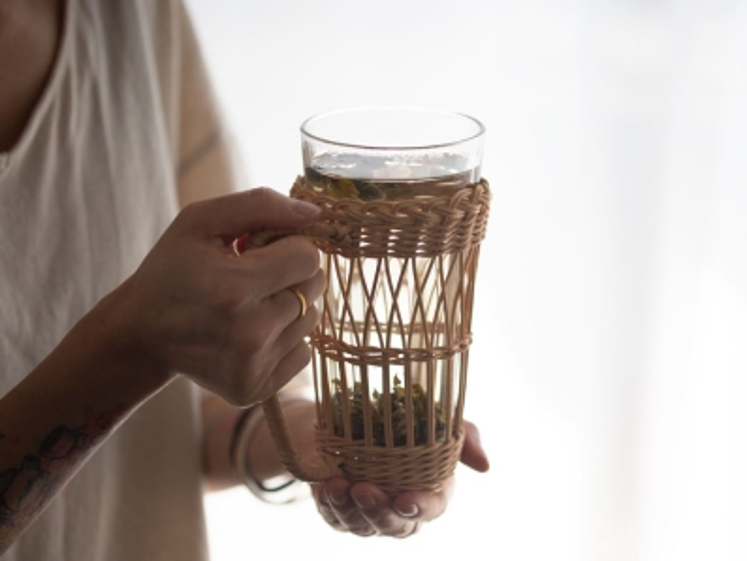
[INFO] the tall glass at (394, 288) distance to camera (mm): 586
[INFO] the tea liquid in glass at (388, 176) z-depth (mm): 553
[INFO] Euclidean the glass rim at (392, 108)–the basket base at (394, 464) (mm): 153
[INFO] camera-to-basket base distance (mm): 605
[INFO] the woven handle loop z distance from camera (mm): 595
